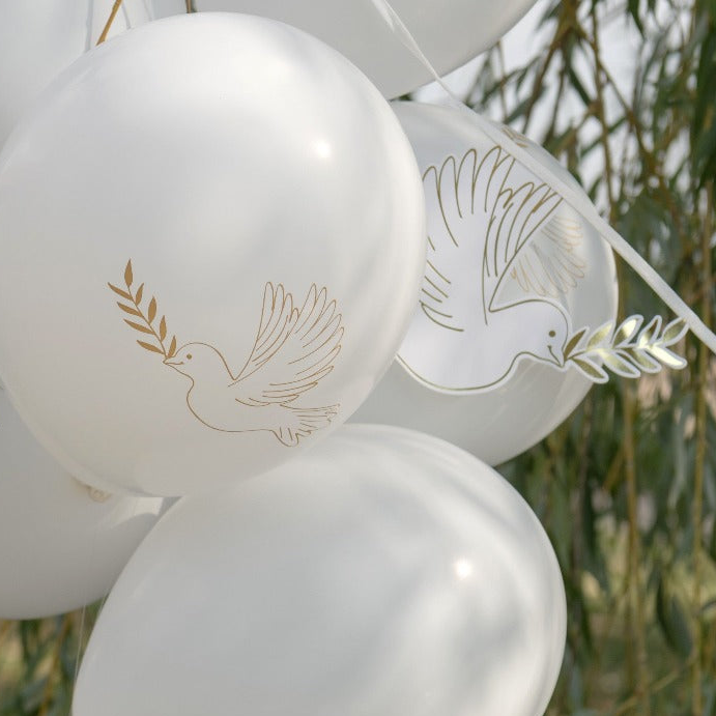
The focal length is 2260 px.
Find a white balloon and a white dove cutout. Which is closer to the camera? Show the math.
White balloon: pixel (199, 252), depth ≈ 117.7 cm
White dove cutout: pixel (491, 274), depth ≈ 145.3 cm
Comparison: 117.7 < 145.3
Closer: white balloon
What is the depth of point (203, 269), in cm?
117.9
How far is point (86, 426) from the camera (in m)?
1.21
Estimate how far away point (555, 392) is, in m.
1.48
